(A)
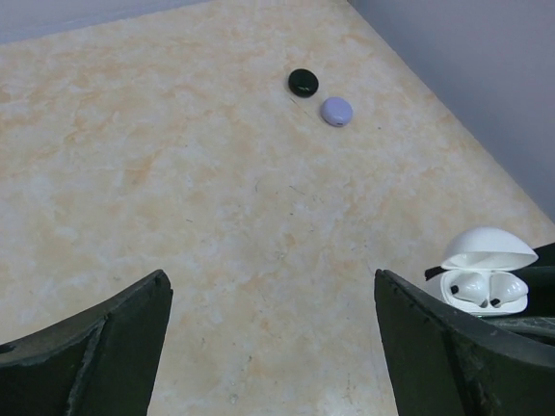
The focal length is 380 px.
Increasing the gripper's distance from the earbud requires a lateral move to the left.
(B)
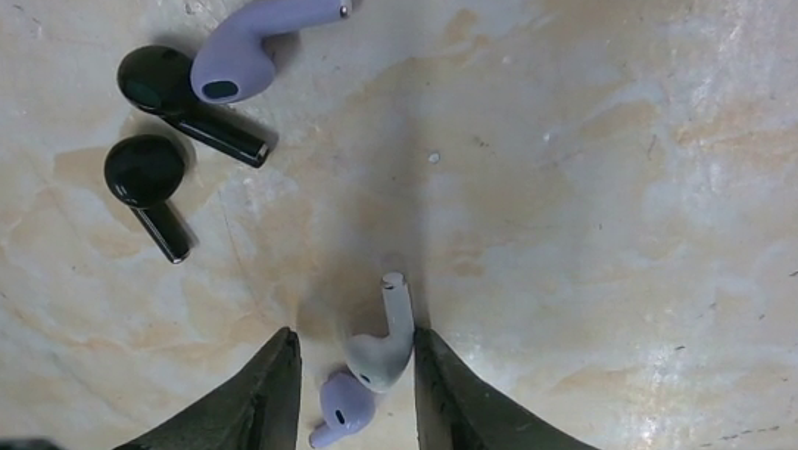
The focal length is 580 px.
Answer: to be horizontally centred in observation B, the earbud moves right.
